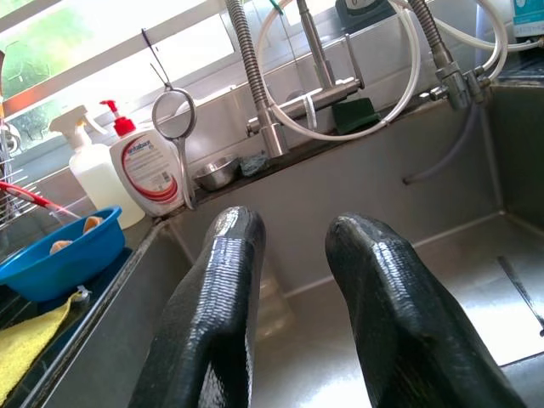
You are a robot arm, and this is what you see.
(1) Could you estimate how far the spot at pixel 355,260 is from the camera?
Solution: Close to 7.9 cm.
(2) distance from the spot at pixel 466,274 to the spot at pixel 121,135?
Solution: About 53.9 cm apart.
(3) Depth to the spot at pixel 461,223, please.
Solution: Close to 55.9 cm.
